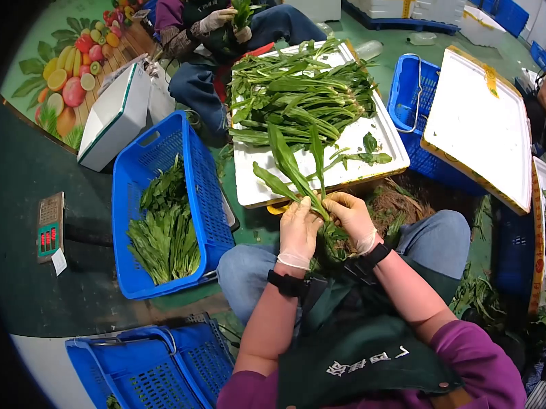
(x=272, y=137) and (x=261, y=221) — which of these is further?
(x=261, y=221)

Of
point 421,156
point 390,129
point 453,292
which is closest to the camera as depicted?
point 453,292

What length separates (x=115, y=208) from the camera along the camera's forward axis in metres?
0.666

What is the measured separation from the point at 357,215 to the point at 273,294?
21.0 cm

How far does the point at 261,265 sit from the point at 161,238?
0.420 metres

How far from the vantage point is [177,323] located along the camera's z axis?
35.31 inches

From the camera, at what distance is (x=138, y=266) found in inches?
25.73

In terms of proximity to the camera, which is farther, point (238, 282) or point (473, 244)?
point (473, 244)

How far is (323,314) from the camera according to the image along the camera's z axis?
16.89 inches

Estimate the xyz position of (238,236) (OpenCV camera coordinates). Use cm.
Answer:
(-14.9, 14.0, 89.9)

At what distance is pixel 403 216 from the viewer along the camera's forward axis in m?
0.630

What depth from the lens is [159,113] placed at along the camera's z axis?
101.6 centimetres

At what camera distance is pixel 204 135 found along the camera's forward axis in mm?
1125

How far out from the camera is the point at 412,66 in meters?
0.608

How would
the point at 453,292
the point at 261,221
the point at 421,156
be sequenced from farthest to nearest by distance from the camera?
1. the point at 261,221
2. the point at 421,156
3. the point at 453,292

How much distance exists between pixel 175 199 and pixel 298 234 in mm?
583

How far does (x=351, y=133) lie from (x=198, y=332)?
875 millimetres

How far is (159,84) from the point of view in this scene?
41.56 inches

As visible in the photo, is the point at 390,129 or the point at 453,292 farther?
the point at 390,129

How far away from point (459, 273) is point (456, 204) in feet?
1.789

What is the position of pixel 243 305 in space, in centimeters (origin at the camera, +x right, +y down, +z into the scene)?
(-6.4, 20.4, 38.8)

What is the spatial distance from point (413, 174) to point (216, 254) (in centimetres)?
80.5

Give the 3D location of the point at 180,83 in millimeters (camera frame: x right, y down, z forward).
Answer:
(-348, -428, 612)
